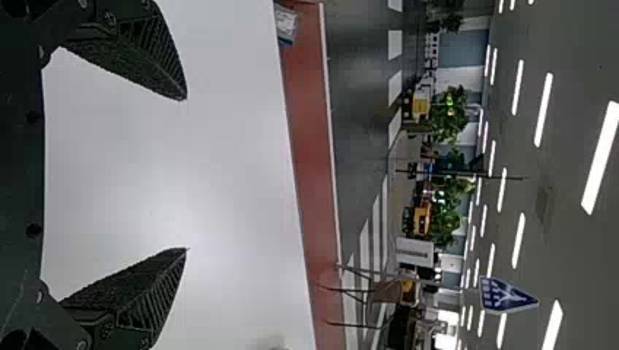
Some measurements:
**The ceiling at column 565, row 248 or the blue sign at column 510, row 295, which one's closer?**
The blue sign

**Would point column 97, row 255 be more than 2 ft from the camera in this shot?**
No

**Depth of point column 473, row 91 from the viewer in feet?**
~43.6 ft

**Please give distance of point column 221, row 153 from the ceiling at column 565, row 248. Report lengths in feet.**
~17.0 ft

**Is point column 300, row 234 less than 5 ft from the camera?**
Yes

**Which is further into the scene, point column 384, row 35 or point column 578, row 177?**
Point column 384, row 35

